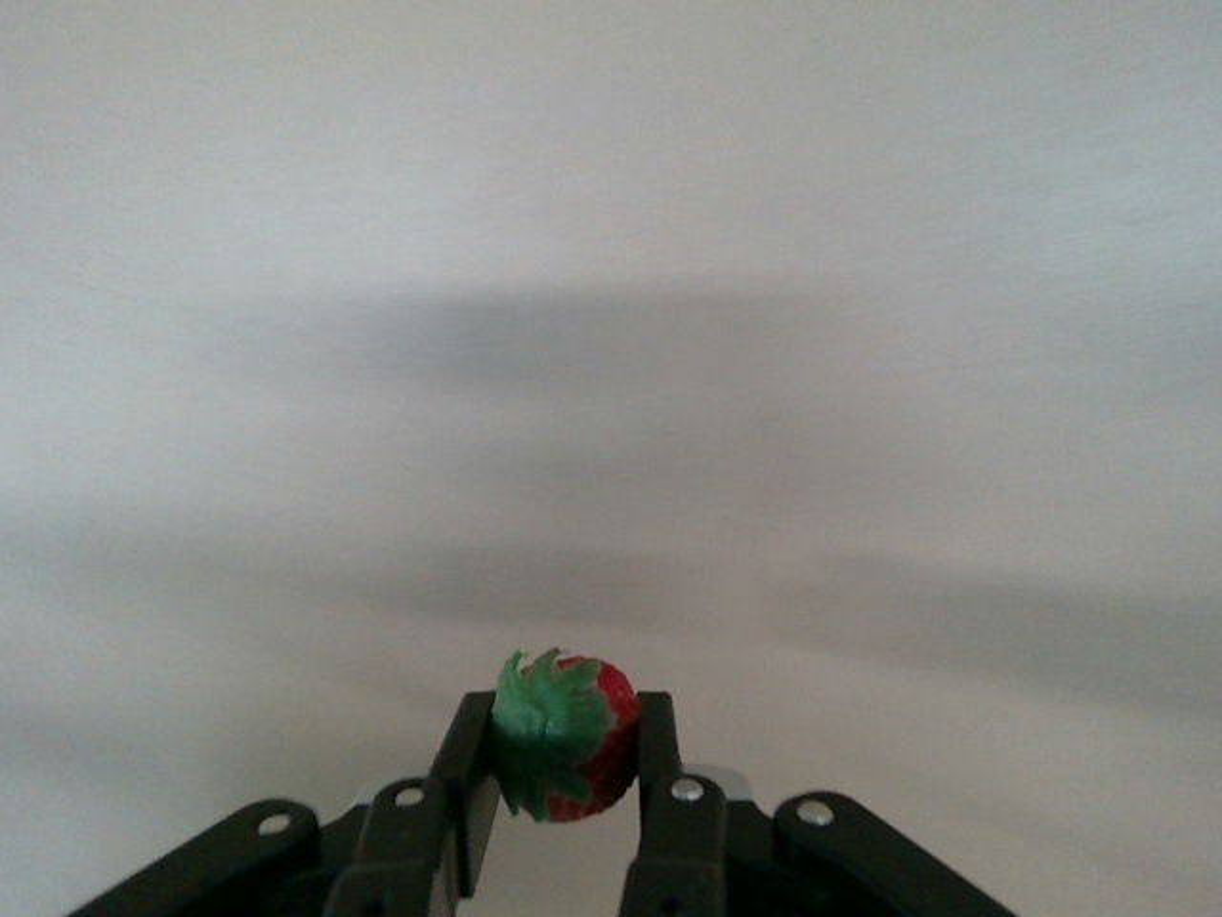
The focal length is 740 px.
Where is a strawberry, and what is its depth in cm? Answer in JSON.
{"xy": [566, 736], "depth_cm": 13.2}
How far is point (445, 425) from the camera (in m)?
0.254
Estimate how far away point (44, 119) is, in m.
0.275
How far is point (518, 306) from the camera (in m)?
0.236
